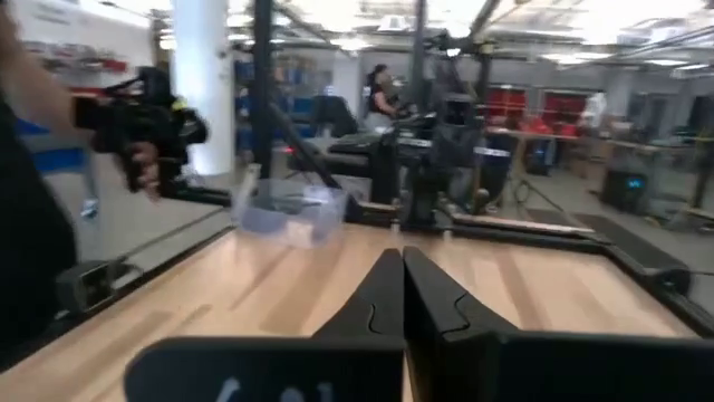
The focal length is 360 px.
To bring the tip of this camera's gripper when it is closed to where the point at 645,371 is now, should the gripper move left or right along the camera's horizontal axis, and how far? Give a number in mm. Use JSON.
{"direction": "right", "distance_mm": 18}

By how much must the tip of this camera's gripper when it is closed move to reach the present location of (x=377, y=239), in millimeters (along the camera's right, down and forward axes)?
(20, 54, 608)

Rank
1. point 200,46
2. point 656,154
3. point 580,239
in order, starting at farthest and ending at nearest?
point 656,154, point 200,46, point 580,239

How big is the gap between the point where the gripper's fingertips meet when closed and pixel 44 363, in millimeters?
406

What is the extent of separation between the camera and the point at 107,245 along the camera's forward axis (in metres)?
2.389

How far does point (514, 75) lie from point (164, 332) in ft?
16.856

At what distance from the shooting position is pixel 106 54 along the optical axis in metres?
4.440

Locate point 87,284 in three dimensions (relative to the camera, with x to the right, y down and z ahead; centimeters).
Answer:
(-30.1, 8.9, 39.4)

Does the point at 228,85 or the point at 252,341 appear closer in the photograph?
the point at 252,341

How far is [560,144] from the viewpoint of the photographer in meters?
4.804

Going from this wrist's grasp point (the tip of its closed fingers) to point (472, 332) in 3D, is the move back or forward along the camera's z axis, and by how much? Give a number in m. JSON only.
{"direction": "back", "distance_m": 0.049}

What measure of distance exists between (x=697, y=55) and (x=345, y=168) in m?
5.334

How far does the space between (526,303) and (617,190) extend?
4987mm

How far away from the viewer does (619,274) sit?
0.646 metres

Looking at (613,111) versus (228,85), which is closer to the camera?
(228,85)

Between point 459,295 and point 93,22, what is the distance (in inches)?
223.90

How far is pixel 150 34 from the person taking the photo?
4.771 m

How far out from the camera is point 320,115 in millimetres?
3526

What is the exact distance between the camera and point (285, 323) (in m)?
0.429

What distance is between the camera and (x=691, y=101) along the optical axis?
434.0 centimetres

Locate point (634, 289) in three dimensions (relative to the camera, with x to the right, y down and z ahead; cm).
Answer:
(44.2, 14.2, 58.5)

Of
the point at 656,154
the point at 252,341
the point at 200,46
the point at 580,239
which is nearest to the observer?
the point at 252,341

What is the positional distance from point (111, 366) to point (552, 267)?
2.156 ft

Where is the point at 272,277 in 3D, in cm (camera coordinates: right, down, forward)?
(-13.2, 11.0, 53.6)

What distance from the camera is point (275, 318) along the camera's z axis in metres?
0.437

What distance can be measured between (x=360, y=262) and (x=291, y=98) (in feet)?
14.269
